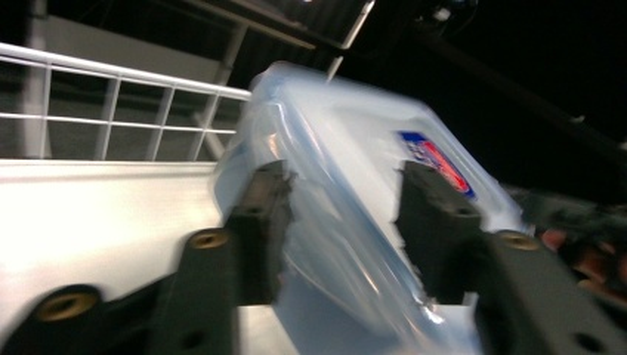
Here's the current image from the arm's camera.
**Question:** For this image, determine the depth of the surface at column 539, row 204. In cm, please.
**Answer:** 20.8 cm

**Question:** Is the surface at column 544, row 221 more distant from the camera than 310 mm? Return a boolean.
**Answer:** false

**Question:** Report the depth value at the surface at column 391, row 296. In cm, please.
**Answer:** 12.5 cm

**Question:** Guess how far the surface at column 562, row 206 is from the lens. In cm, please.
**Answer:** 20.5 cm

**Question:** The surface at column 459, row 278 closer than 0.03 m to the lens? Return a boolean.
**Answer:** false

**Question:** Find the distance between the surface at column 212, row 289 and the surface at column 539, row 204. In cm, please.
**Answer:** 22.4 cm

